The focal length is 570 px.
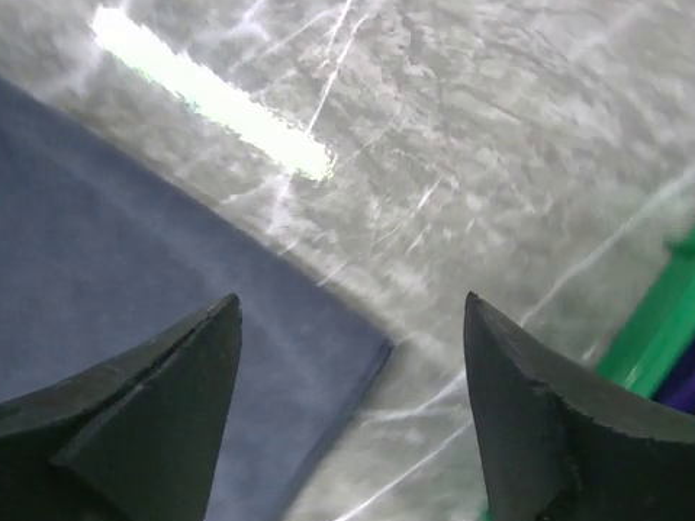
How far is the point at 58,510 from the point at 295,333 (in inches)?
8.27

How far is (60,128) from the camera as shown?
279mm

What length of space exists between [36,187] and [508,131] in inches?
9.03

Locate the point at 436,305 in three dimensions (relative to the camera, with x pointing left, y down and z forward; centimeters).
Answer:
(-4.3, 2.1, 27.3)

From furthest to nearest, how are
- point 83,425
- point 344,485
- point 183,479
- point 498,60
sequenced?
1. point 344,485
2. point 498,60
3. point 183,479
4. point 83,425

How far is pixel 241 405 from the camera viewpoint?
28.1 cm

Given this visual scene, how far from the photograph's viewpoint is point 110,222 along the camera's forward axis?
279 millimetres

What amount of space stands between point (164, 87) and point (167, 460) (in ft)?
0.717

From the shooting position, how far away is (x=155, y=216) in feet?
0.912

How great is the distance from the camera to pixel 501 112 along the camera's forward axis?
26.4cm

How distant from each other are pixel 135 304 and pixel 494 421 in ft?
0.699

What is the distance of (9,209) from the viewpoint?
282 millimetres

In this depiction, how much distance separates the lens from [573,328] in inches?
10.60

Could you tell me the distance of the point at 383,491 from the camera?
28.2 centimetres

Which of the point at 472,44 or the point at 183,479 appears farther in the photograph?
the point at 472,44

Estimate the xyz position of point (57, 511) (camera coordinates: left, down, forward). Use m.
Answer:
(0.033, 0.029, 0.067)

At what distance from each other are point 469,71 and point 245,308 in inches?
6.11

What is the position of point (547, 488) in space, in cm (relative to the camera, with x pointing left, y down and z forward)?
(-2.8, 3.2, 7.9)

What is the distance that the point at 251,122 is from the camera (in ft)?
0.897

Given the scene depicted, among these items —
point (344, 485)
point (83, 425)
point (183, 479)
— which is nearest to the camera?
point (83, 425)

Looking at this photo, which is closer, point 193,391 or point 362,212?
point 193,391

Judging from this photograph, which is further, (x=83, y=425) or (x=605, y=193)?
(x=605, y=193)

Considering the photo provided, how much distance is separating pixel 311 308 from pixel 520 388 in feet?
0.617
